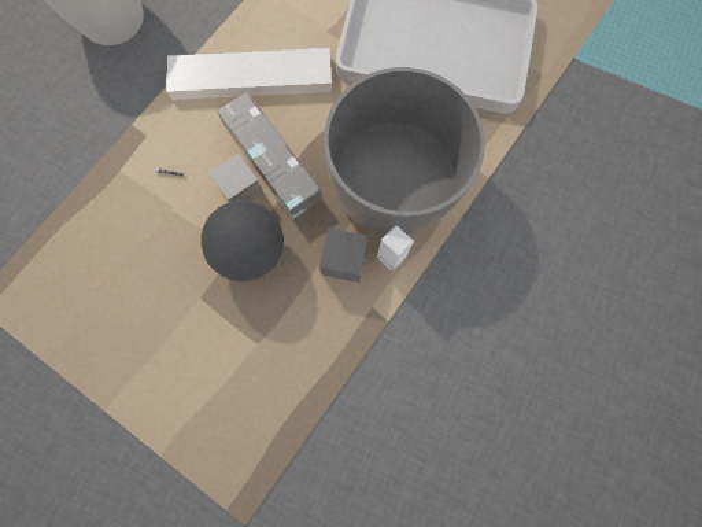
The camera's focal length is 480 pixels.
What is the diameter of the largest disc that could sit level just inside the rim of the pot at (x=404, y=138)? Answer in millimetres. 100 millimeters
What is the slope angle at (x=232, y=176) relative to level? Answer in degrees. 0°
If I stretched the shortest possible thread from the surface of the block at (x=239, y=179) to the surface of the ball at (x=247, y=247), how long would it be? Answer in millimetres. 6 millimeters
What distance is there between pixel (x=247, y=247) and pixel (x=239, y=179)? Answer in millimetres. 66 millimeters
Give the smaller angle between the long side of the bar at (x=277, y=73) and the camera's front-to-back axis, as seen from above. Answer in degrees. 84°
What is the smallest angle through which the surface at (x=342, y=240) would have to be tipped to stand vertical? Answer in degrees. 90°
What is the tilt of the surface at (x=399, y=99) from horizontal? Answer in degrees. 86°
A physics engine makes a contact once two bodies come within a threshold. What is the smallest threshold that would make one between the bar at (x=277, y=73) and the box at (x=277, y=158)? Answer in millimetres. 9 millimeters
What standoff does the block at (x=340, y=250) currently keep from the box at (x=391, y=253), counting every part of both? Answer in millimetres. 9 millimeters
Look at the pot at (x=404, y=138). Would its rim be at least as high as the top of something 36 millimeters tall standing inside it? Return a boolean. True
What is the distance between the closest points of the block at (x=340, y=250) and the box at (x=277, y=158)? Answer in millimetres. 29 millimeters
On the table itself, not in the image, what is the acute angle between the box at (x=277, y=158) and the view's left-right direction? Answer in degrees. 54°
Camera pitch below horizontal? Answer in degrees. 78°
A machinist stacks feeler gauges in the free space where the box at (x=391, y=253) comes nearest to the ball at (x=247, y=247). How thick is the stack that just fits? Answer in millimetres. 67 millimeters
